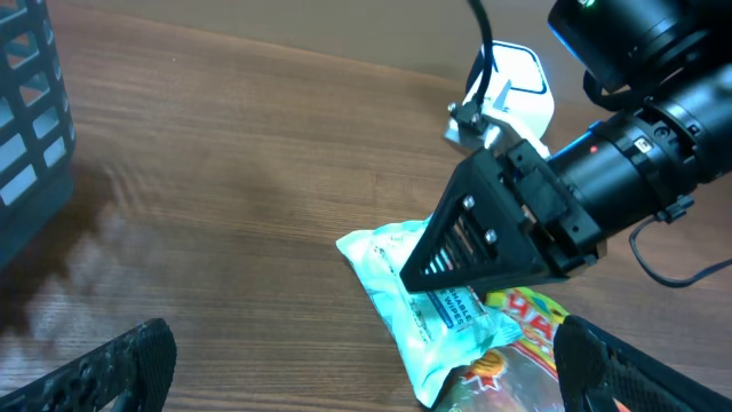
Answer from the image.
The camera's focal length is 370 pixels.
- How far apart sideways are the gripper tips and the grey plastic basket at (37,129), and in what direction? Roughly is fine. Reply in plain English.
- Around 19 cm left.
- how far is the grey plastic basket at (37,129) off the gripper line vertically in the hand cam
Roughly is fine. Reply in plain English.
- Just 2 cm up.
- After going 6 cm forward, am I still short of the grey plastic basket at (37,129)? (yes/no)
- Yes.
